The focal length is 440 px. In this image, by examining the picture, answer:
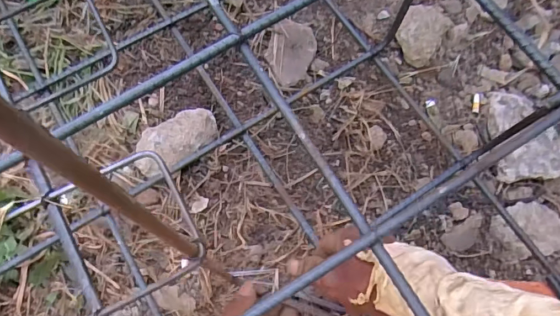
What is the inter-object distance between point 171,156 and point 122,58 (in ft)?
0.543

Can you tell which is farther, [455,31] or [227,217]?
[455,31]

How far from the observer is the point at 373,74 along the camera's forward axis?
592 millimetres

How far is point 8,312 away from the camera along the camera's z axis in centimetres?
47.7

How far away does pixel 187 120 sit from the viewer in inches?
21.05

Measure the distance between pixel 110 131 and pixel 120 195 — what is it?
411mm

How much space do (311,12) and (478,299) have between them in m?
0.451

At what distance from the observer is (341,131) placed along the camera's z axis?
0.574 metres

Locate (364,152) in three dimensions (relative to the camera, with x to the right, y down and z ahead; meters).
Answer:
(0.108, -0.007, 0.564)

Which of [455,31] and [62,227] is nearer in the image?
[62,227]

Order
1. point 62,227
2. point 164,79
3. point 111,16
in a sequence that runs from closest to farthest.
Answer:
point 62,227 < point 164,79 < point 111,16

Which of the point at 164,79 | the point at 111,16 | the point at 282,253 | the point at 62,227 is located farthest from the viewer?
the point at 111,16

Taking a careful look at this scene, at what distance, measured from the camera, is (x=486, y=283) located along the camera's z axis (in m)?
0.303

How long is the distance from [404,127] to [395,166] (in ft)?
0.169

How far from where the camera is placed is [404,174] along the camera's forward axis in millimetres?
564

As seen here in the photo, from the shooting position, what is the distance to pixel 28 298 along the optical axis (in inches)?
18.94

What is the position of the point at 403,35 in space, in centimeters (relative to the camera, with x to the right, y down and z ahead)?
(16.0, -16.0, 58.2)

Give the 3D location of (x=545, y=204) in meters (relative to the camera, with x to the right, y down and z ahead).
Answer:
(0.342, 0.059, 0.576)

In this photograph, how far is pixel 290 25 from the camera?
1.961 ft

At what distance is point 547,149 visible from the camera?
1.877 feet

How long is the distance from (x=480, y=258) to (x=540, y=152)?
6.16 inches

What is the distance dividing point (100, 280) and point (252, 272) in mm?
174
